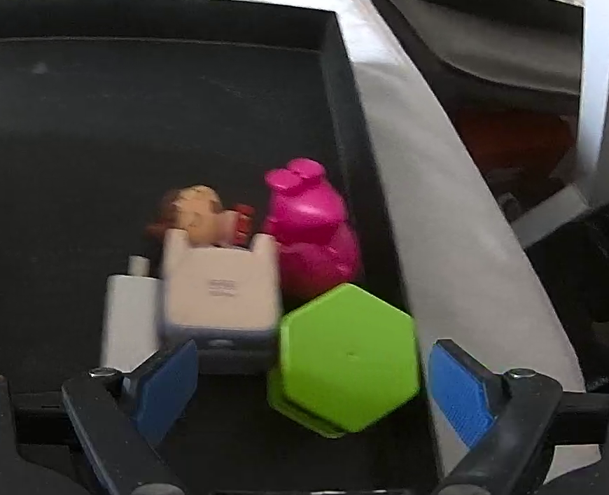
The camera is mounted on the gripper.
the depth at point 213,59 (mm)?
about 277 millimeters
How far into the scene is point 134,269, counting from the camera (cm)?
about 17.4 centimeters
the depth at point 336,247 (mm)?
about 182 millimeters
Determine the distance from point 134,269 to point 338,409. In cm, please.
about 8.4 centimeters
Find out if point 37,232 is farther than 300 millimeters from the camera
no
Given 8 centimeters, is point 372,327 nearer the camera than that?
no
